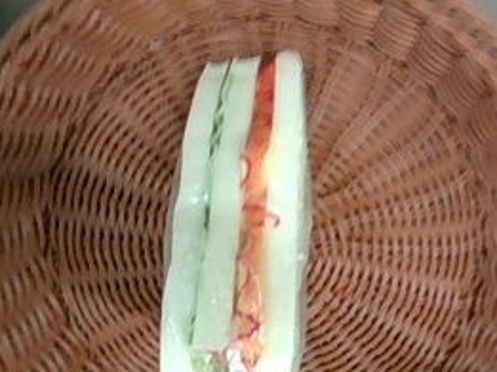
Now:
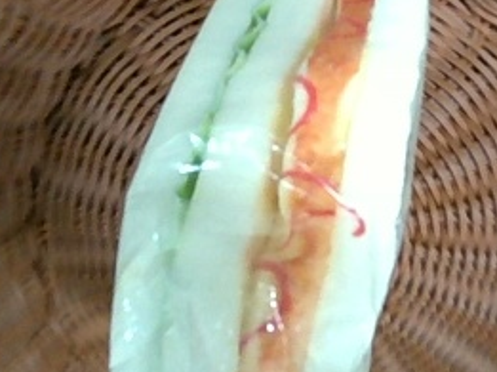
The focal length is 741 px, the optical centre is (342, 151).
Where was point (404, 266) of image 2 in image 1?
[344, 258]
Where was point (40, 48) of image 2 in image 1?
[42, 115]
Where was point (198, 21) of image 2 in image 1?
[163, 81]
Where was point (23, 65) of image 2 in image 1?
[30, 130]
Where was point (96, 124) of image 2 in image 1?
[91, 170]
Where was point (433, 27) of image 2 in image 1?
[348, 67]
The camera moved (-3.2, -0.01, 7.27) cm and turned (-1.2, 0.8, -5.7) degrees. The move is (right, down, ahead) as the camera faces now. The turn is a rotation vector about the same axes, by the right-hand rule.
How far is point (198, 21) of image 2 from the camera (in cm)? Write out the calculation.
Match in image 1: (163, 81)
Lens distortion: small
With the camera's turn undone = (163, 81) rotated by (1.2, -0.8, 5.7) degrees = (160, 47)
Parallax in x = 160 - 198 = -38 px
Pixels from centre = 160 - 342 = -182 px
Depth = (focal length * move right - pixels from centre * move ahead) / parallax = (741 * (-3.2) - (-182) * 7.27) / (-38) = (-2371.2 - (-1323.14)) / (-38) = -1048.06 / (-38) = 27.6 cm
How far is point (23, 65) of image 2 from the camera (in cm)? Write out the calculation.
Match in image 1: (30, 130)
Lens distortion: small
With the camera's turn undone = (30, 130) rotated by (1.2, -0.8, 5.7) degrees = (22, 83)
Parallax in y = 83 - 65 = 18 px
Pixels from centre = 83 - 151 = -68 px
Depth = (focal length * move down - pixels from centre * move ahead) / parallax = (741 * (-0.01) - (-68) * 7.27) / 18 = (-7.41 - (-494.36)) / 18 = 486.95 / 18 = 27.1 cm
